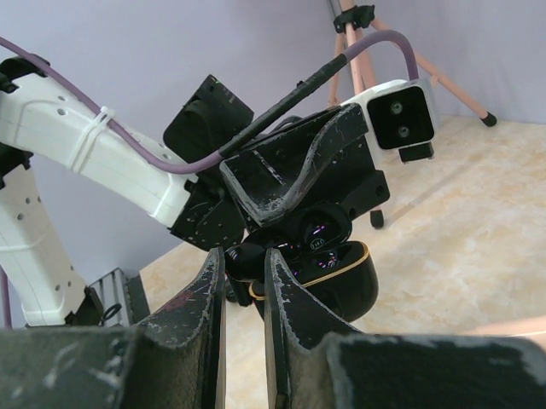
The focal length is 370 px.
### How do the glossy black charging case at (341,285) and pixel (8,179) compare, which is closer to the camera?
I'd say the glossy black charging case at (341,285).

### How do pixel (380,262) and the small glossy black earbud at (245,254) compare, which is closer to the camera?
I'd say the small glossy black earbud at (245,254).

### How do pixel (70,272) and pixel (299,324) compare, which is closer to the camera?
I'd say pixel (299,324).

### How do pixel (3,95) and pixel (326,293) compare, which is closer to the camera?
I'd say pixel (326,293).

